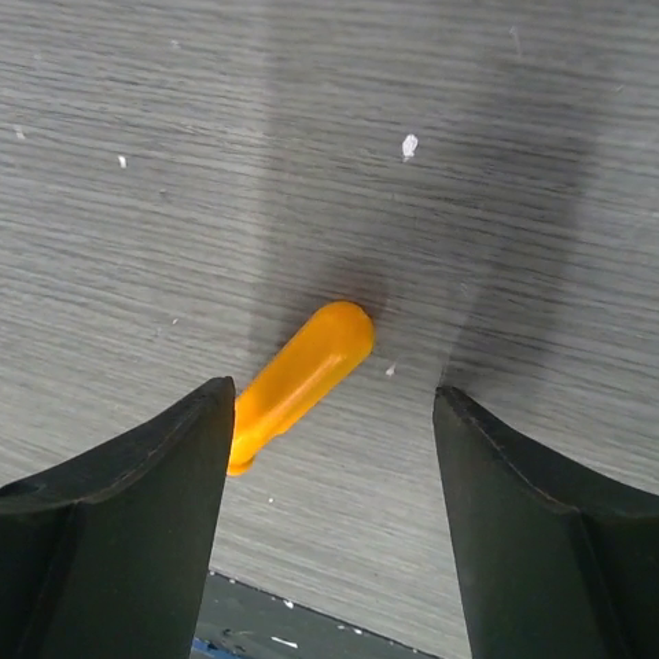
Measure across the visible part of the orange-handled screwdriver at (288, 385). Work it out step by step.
Actual span: about 1.7 cm
Endpoints: (267, 364), (310, 407)
Span in pixels = sqrt((310 - 267)^2 + (407 - 364)^2) = 61 px
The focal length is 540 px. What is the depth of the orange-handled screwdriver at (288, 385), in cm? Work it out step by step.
Depth = focal length * actual span / span in pixels = 540 * 1.7 / 61 = 15.0 cm
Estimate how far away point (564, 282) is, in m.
0.126
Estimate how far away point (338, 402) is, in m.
0.165
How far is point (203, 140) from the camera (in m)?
0.137
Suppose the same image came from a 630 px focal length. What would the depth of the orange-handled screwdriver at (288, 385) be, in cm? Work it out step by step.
Depth = focal length * actual span / span in pixels = 630 * 1.7 / 61 = 17.6 cm
